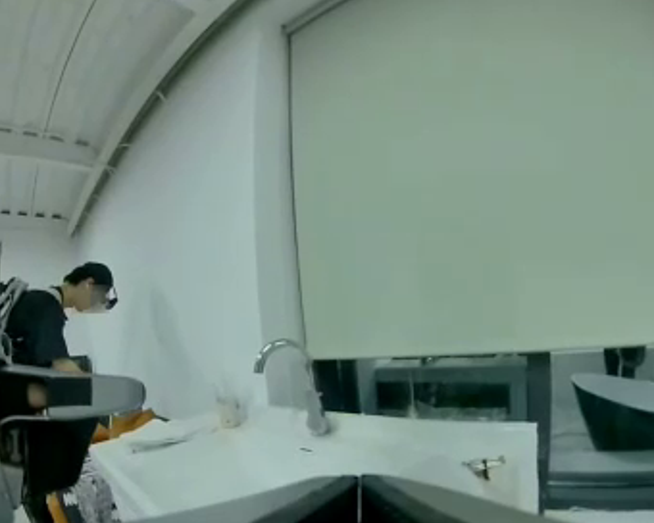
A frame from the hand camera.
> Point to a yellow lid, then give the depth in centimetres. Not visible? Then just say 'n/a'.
n/a
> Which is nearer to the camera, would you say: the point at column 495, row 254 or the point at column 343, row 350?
The closer one is the point at column 495, row 254.
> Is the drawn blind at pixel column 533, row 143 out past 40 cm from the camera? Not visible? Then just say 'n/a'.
Yes
